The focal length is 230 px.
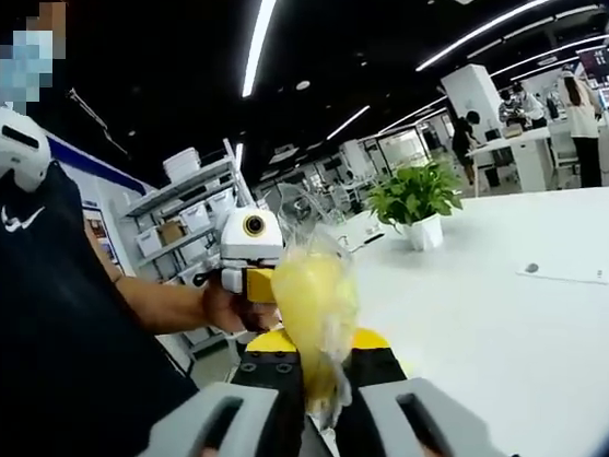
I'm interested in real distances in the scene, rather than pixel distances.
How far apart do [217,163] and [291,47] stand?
1.714 m

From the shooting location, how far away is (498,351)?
0.843 feet

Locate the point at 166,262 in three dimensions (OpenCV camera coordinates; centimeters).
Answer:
(-197.5, 49.3, 285.6)

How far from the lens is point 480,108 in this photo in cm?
321.2

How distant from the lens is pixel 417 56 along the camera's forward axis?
2.874 meters

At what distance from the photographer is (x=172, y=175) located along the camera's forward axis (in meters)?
2.252

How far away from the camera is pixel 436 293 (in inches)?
20.89

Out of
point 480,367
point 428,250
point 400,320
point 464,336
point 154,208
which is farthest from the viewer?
point 154,208

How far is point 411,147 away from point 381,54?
8.902ft

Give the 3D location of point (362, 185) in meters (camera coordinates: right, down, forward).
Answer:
(1.423, -1.069, 5.505)

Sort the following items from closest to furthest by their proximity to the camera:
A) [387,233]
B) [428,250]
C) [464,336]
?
[464,336]
[428,250]
[387,233]

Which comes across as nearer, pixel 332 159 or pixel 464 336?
pixel 464 336

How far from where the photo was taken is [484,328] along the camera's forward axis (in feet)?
1.073

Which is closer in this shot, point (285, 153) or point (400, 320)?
point (400, 320)

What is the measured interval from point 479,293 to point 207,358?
9.252 feet

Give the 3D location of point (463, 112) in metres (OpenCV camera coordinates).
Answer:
(3.397, -2.541, 3.655)

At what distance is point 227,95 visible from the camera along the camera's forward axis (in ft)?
9.308

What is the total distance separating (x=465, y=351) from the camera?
0.310 metres

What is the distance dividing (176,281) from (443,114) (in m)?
6.183

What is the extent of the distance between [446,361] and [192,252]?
3602 millimetres

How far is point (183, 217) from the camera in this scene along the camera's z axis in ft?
6.995

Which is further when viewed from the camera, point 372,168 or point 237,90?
point 372,168

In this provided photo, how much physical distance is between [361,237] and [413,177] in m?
0.644
